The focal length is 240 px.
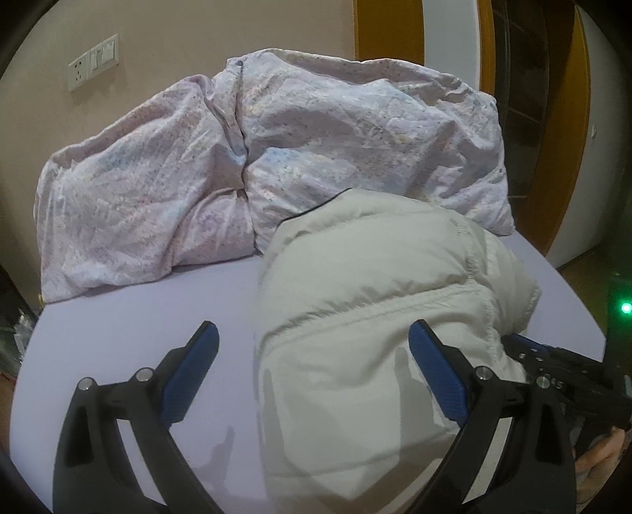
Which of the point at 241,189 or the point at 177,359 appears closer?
the point at 177,359

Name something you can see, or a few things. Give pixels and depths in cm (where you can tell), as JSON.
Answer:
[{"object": "beige wall", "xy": [158, 48]}, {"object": "crumpled floral duvet", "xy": [237, 158], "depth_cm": 36.7}, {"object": "lilac bed sheet", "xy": [130, 328], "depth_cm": 25.9}, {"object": "cream quilted puffer jacket", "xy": [367, 316]}]

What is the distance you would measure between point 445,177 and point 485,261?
0.904ft

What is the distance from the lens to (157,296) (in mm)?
310

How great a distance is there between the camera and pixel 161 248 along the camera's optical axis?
0.34m

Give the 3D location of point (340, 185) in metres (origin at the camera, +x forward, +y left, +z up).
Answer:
(0.373, -0.041, 0.117)

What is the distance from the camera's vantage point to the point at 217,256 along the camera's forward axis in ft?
1.26

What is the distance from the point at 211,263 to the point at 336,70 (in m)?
0.41

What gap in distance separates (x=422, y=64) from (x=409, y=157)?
0.962 feet

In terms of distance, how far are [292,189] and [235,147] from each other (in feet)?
0.42

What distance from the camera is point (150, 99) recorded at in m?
0.28

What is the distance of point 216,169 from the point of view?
35.6cm

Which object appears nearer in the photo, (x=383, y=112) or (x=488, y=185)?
(x=383, y=112)

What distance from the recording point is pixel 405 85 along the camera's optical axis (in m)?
0.34

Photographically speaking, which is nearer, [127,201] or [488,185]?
[127,201]

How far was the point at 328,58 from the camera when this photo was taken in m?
0.32

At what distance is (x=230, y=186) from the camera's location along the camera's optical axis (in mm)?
389

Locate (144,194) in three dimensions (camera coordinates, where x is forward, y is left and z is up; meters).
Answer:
(0.321, 0.281, 0.108)
